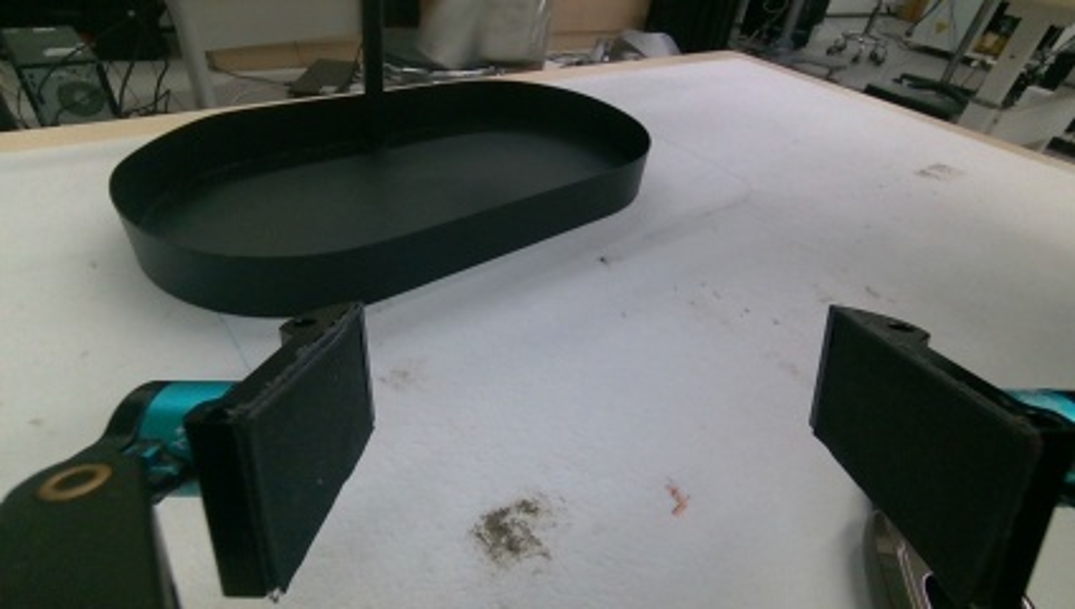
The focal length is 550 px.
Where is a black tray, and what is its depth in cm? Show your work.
Location: (302, 206)
Opposite edges: (129, 237), (646, 144)
Span in pixels = sqrt((646 - 129)^2 + (237 - 144)^2) = 525 px
True span ≈ 28.4 cm
Depth = focal length * true span / span in pixels = 550 * 28.4 / 525 = 29.8 cm
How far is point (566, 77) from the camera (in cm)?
54.1
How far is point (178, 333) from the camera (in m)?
0.212
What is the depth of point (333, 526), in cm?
16.0
